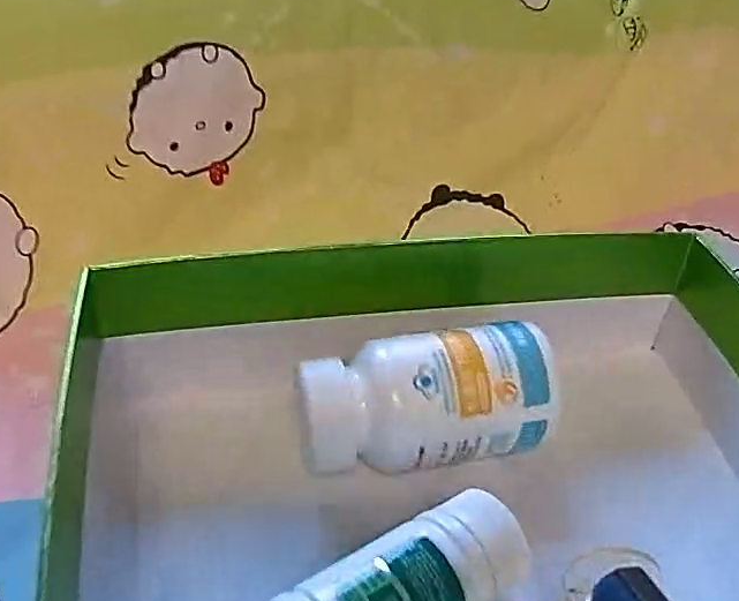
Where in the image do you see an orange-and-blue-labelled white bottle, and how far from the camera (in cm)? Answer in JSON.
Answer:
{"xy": [439, 398], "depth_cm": 24.5}

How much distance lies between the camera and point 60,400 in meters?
0.199

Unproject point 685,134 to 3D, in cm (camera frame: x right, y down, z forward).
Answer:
(22.2, -12.0, 45.4)

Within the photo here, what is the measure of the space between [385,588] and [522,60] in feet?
1.109

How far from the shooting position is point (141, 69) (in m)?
0.340

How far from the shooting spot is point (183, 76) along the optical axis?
1.143ft

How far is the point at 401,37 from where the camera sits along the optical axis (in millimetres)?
390

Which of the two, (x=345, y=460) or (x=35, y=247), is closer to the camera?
(x=345, y=460)

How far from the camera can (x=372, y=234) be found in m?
0.407

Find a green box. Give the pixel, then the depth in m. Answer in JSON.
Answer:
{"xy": [370, 265], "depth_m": 0.282}

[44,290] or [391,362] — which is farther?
[44,290]

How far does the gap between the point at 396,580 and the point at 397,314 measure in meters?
0.127

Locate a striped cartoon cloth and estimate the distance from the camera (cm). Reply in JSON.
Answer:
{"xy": [301, 0], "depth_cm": 36.7}

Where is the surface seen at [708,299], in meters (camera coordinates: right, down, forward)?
(0.156, -0.004, 0.301)

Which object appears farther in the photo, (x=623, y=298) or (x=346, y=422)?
(x=623, y=298)

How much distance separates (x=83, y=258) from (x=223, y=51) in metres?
0.132

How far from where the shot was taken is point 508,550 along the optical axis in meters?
0.209

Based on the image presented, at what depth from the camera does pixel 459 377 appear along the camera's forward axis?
0.823 ft

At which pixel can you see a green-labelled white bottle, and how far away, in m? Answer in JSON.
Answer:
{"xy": [405, 594], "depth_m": 0.194}

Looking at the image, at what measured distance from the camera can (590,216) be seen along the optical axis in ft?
1.471

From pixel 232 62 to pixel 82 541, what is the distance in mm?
257
